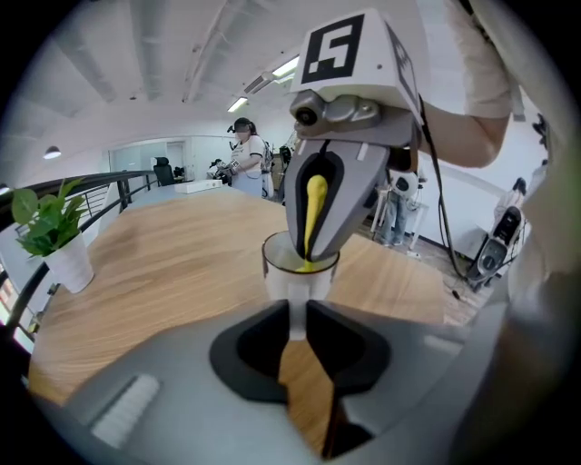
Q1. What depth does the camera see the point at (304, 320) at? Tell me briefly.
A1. About 10.2 centimetres from the camera.

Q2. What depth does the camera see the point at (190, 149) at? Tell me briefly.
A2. About 373.7 centimetres from the camera.

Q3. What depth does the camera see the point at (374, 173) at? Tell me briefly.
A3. About 8.1 centimetres from the camera.

